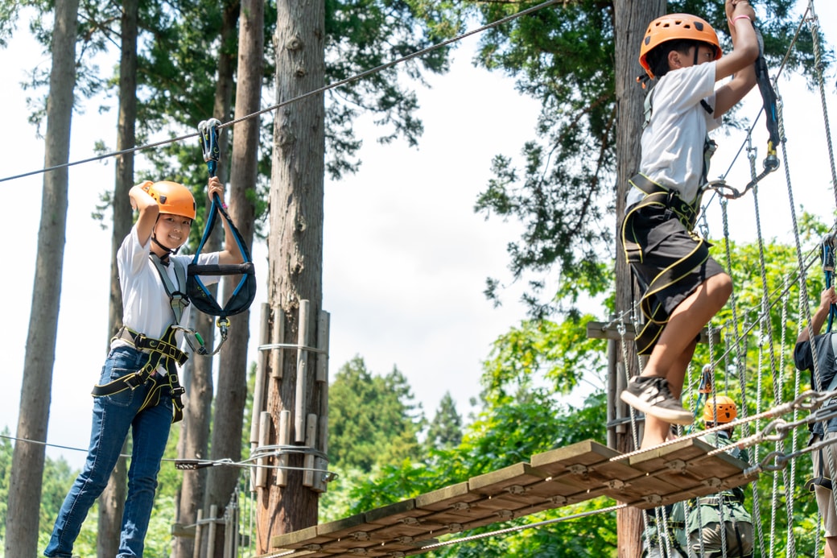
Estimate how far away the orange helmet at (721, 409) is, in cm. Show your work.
Opposite edges: (703, 409), (736, 409)
True size ≈ 19.6 cm
Size in pixels = 736 − 703 = 33 px
Focal length ≈ 1080 px
Distance = focal length × true size ÷ size in pixels = 1080 × 19.6 ÷ 33 = 641.5 cm
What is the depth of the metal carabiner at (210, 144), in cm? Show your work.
Opposite edges: (212, 117), (210, 177)
True size ≈ 29.1 cm
Size in pixels = √((212 − 210)² + (177 − 117)²) = 60 px
Distance = focal length × true size ÷ size in pixels = 1080 × 29.1 ÷ 60 = 523.8 cm
